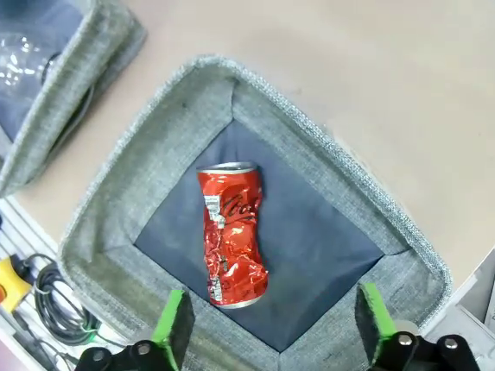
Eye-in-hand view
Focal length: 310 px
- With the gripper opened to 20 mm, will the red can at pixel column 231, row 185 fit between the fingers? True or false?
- False
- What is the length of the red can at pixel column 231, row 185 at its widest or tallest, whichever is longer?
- Around 127 mm long.
